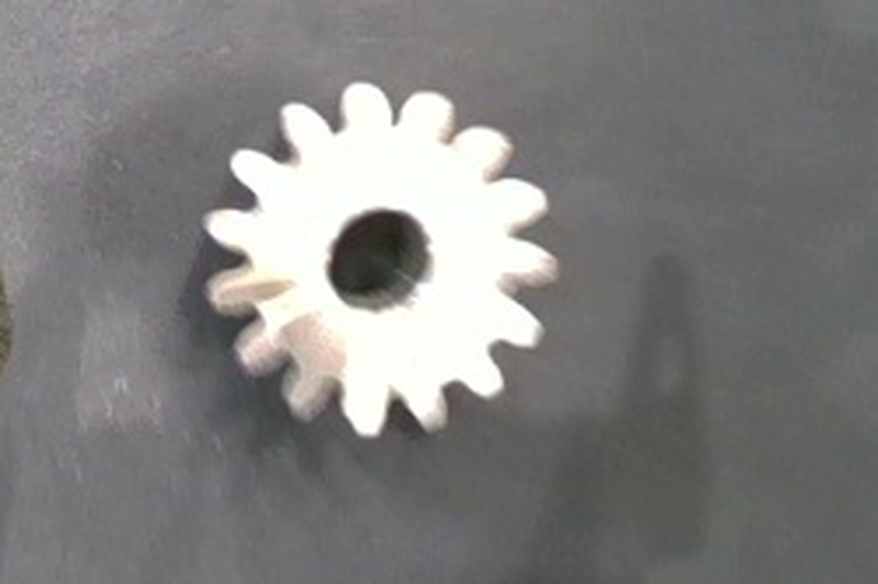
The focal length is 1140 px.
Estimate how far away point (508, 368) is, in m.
0.20
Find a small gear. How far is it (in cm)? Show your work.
Pixel: (383, 271)
Opposite edges: (381, 92), (381, 424)
Apparent size = 424 − 92 = 332 px
Actual size ≈ 4.8 cm
Depth = focal length × actual size ÷ apparent size = 1140 × 4.8 ÷ 332 = 16.5 cm
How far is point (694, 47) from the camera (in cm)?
19.7
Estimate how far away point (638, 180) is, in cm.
19.9
